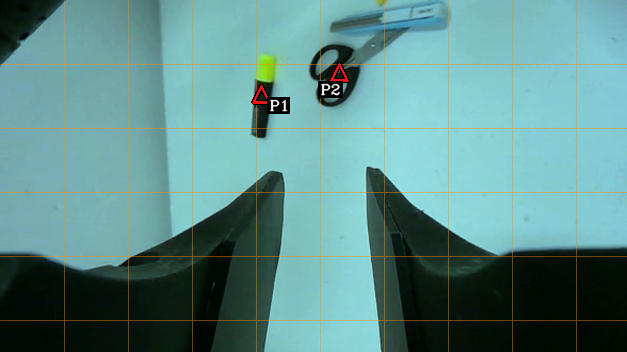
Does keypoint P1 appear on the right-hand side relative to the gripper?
No
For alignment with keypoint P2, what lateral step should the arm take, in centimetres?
0.7 cm to the right
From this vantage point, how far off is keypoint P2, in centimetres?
42.3 cm
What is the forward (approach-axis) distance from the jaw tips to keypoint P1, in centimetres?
27.8 cm
